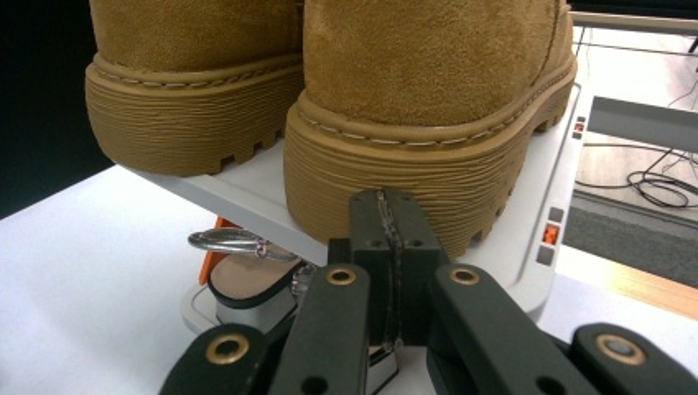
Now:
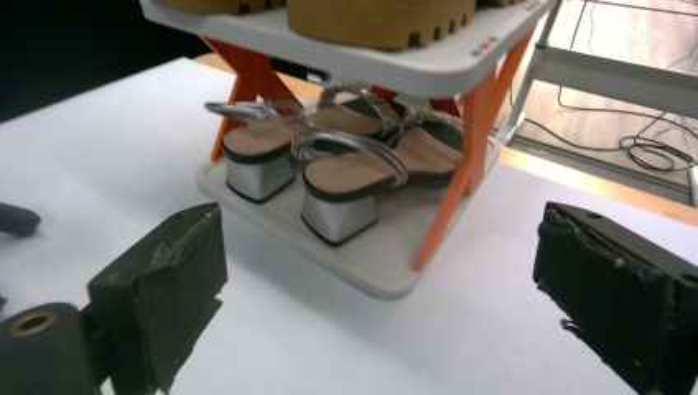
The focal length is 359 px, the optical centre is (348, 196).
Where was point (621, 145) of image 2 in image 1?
[629, 181]
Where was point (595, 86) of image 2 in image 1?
[598, 125]
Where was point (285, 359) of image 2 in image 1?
out of view
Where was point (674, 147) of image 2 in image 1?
[684, 181]
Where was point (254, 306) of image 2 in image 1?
out of view
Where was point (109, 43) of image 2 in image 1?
hidden
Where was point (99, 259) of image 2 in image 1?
out of view
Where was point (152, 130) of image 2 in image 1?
[135, 237]
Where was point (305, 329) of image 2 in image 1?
out of view
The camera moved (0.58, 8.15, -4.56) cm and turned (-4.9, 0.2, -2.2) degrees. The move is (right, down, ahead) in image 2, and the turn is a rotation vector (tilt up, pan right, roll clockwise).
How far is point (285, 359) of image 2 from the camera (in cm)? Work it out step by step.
In image 1: out of view, so can't triangulate
Estimated depth ≈ 23.2 cm
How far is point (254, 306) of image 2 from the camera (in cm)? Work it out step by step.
In image 1: out of view, so can't triangulate
Estimated depth ≈ 26.0 cm
